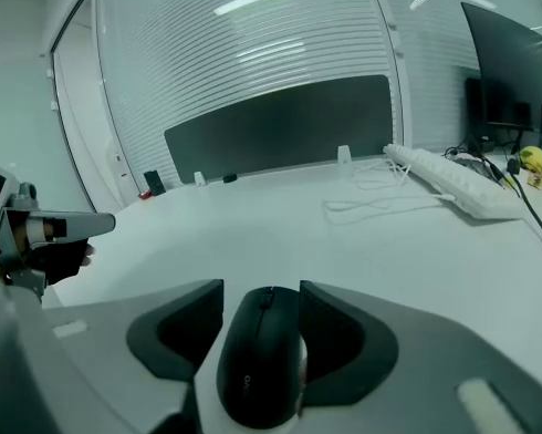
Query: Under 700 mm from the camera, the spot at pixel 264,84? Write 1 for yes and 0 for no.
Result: 1
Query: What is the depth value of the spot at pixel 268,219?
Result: Approximately 301 mm
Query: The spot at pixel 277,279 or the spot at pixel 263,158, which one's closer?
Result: The spot at pixel 277,279
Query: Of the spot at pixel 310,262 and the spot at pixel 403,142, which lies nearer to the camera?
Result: The spot at pixel 310,262
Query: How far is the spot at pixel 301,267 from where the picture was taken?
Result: Approximately 193 mm
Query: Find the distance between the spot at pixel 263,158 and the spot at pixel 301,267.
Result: Approximately 422 mm
